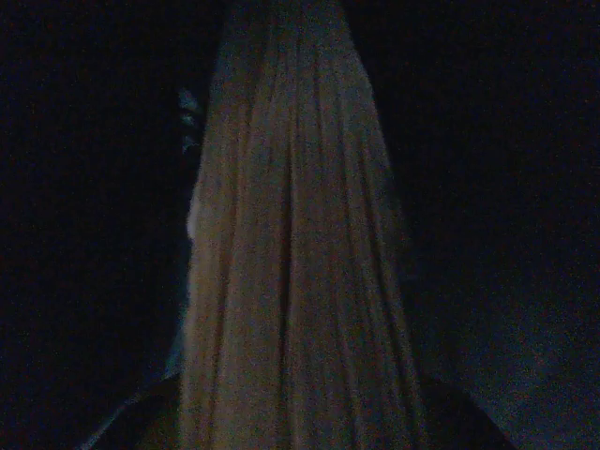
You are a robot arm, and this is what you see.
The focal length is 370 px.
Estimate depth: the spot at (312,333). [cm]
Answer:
about 6.4 centimeters
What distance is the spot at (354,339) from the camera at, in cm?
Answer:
about 6.4 centimeters
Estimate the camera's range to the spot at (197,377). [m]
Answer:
about 0.063 meters
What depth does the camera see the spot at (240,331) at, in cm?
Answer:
about 6.4 centimeters
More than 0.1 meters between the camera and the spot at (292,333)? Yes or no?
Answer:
no
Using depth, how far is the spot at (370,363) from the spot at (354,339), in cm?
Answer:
about 0.5 centimeters
